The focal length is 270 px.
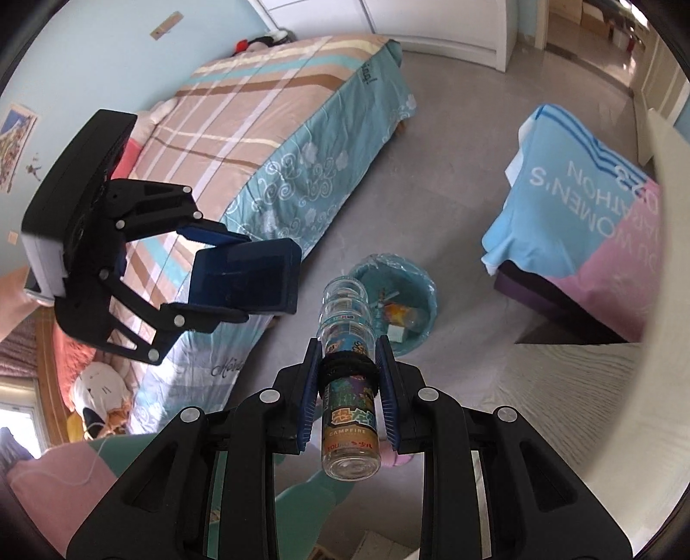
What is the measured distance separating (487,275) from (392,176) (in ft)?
1.70

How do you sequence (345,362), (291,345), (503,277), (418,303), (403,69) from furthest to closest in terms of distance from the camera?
(403,69), (291,345), (418,303), (503,277), (345,362)

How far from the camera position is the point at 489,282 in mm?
766

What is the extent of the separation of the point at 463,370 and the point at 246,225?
2.487 ft

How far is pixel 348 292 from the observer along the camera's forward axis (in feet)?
0.49

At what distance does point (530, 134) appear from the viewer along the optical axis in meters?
0.43

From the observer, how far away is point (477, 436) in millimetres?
61

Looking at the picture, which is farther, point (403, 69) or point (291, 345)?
point (403, 69)

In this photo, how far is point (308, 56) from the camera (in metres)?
0.68

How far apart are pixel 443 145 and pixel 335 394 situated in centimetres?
109.5

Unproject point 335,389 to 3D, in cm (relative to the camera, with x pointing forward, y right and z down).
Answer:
(9.7, -0.5, 4.1)

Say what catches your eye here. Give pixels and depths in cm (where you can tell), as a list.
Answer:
- clear labelled bottle [347, 358]
- tabletop [670, 241]
- draped stool [595, 224]
- bed [259, 142]: 63.6 cm
- trash bin [399, 297]: 78.5 cm

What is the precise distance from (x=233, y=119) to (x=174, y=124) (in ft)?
2.10

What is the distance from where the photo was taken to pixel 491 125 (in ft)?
2.86

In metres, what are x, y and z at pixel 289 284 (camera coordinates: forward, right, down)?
(0.173, -0.039, 0.001)

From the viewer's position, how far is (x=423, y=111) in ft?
3.25

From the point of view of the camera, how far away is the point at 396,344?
0.69 meters

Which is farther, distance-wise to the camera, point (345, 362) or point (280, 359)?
point (280, 359)
